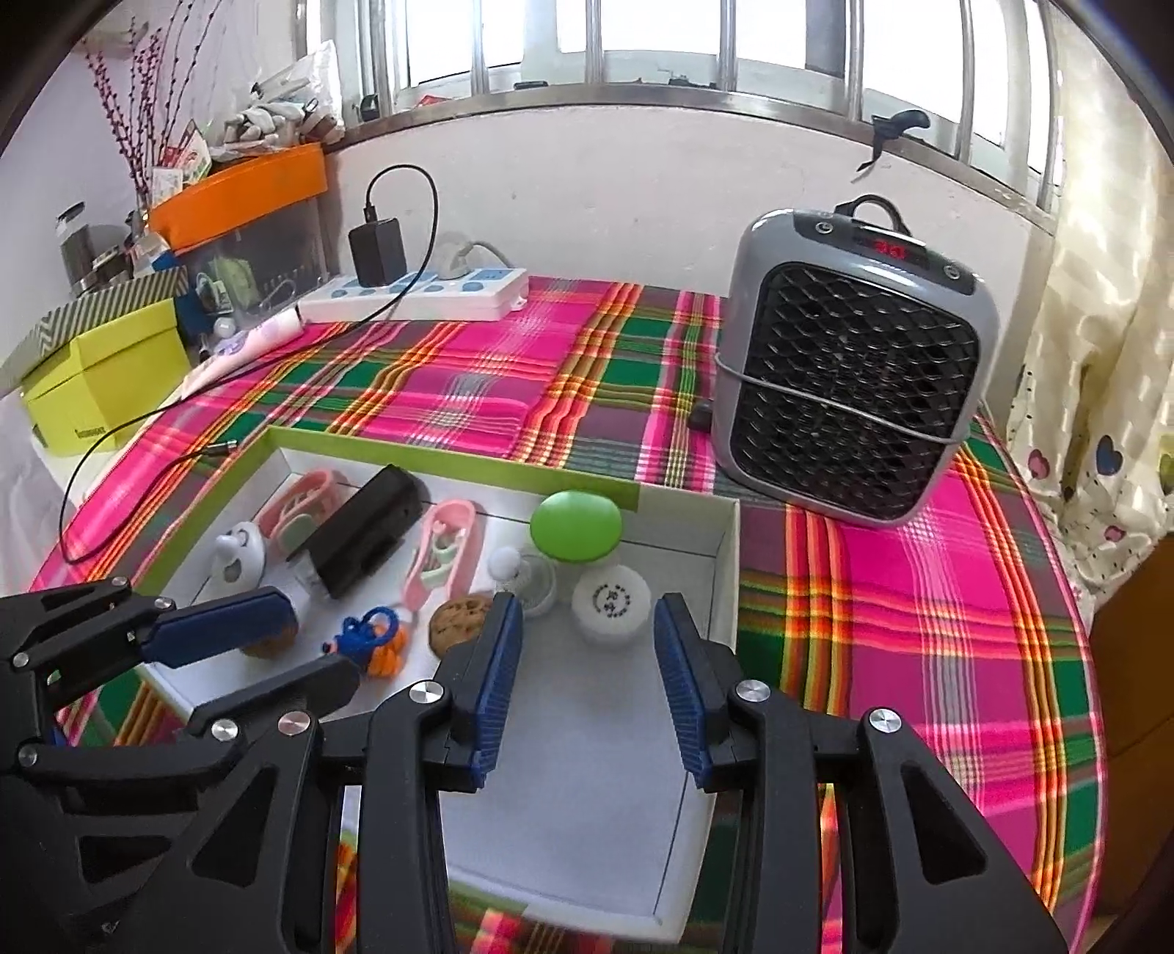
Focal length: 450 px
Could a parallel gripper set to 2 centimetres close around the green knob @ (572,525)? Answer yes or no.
no

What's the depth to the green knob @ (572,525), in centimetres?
That's 15.8 centimetres.

